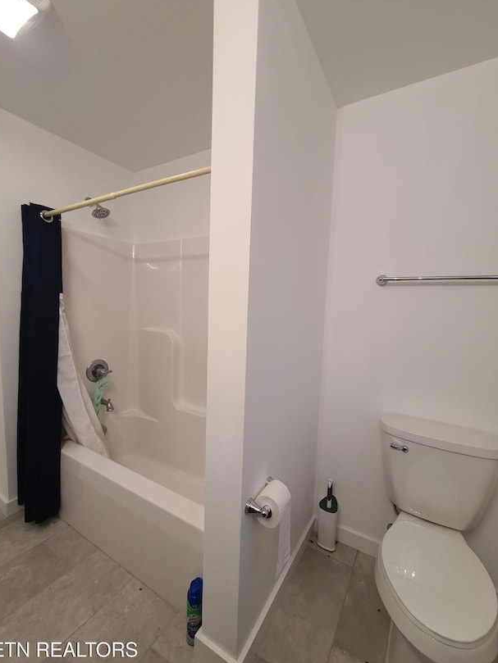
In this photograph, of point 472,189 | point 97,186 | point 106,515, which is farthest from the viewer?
point 97,186

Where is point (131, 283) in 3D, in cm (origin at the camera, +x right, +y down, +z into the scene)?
(-92, -37, 210)

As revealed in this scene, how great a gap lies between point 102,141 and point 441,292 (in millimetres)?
2075

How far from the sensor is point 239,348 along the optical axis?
0.76m

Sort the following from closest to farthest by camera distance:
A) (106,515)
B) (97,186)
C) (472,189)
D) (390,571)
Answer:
(390,571) → (472,189) → (106,515) → (97,186)

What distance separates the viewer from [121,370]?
208cm

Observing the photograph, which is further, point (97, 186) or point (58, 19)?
point (97, 186)

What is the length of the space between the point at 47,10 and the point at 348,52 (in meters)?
1.03

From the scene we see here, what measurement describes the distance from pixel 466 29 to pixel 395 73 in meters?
0.24

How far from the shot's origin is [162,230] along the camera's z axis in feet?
6.46

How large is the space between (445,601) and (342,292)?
1179 mm

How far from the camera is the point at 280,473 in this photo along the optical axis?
1063 mm

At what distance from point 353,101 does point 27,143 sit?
1742mm

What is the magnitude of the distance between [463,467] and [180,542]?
1.15 meters

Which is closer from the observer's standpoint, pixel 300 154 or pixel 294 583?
pixel 300 154

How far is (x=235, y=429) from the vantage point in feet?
2.58

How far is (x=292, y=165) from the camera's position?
93cm

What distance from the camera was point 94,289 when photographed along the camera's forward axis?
6.12 feet

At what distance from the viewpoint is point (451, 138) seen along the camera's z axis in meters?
1.11

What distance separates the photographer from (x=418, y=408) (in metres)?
1.22

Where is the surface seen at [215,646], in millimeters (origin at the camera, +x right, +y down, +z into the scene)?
(-117, 1094, 926)

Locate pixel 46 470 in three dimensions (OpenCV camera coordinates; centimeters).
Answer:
(-111, 76, 147)
